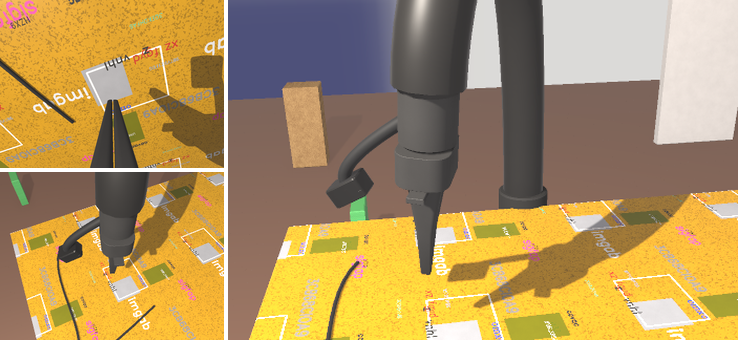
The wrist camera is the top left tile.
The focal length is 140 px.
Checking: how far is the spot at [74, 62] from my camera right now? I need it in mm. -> I'd estimate 183 mm.
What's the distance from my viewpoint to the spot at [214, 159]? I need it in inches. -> The camera is 12.9 in from the spot at [214, 159].
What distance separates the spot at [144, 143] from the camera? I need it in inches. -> The depth is 10.8 in.
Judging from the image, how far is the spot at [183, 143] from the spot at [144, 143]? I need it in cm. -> 8.4 cm
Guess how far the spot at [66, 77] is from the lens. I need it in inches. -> 7.6 in or so.
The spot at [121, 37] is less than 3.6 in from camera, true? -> no
